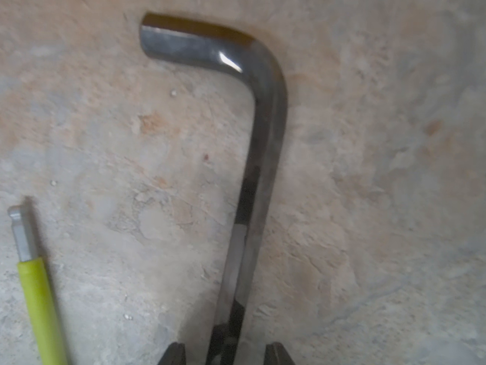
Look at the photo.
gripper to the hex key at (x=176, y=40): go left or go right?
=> Left!
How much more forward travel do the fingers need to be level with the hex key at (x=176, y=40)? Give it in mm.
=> 28 millimetres.
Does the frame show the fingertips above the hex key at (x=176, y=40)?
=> No.
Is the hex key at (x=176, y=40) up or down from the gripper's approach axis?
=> Up.
